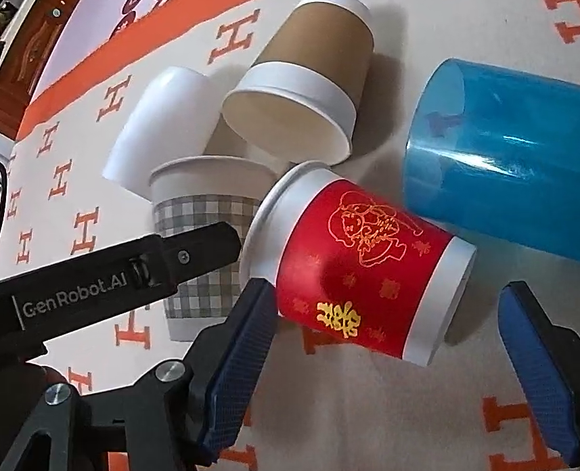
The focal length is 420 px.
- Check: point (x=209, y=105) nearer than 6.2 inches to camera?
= Nope.
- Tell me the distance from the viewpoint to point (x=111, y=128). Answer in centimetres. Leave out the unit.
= 40.5
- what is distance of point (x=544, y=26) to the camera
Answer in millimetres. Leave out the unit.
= 187
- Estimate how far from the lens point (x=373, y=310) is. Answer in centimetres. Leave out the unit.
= 14.6
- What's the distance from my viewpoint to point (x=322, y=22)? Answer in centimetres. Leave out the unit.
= 20.2
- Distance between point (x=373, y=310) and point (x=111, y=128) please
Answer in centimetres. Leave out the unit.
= 36.8
